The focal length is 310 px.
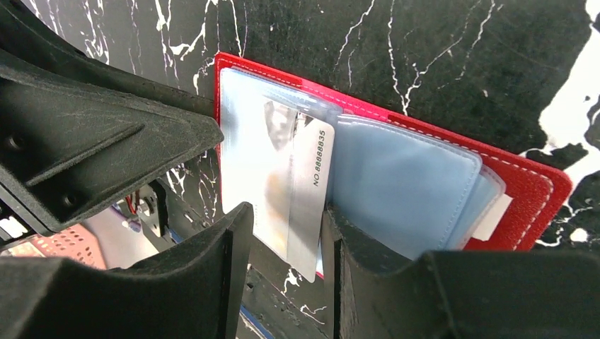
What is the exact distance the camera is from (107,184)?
0.140 m

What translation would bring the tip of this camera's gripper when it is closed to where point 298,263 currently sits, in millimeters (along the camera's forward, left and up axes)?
(20, -7, -33)

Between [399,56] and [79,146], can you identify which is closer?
[399,56]

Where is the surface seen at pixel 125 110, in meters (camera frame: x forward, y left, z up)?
(0.132, 0.076, 0.027)

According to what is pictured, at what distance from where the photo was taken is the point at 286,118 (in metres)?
0.136

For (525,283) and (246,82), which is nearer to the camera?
(525,283)

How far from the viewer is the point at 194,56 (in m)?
0.181

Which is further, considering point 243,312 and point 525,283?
point 243,312

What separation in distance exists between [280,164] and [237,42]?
66mm

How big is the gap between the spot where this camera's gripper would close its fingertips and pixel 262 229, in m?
0.034

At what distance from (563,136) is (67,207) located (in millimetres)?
184

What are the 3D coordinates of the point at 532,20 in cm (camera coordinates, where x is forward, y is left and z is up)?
(8.1, -6.2, 4.0)

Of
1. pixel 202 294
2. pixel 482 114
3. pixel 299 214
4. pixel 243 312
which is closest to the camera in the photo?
pixel 202 294

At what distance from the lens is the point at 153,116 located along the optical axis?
0.446ft

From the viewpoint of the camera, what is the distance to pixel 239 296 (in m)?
0.115

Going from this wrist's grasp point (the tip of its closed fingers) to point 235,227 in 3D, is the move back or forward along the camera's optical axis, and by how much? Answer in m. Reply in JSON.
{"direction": "back", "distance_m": 0.043}

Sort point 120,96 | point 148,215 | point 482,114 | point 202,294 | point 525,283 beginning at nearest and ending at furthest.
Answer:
1. point 525,283
2. point 202,294
3. point 482,114
4. point 120,96
5. point 148,215

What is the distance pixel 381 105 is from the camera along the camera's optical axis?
0.117m

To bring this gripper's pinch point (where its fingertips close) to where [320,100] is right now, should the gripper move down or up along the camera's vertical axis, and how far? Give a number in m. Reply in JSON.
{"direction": "up", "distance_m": 0.048}

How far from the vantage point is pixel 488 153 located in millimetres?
98

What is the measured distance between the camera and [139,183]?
14.0 cm

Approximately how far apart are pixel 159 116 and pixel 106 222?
45.3 cm

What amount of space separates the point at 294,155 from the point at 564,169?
9.5 centimetres

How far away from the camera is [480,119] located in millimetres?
97

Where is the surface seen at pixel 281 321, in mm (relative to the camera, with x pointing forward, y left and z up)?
(234, 14, -114)

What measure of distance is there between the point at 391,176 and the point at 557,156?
0.161 feet

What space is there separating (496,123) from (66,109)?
0.525 feet
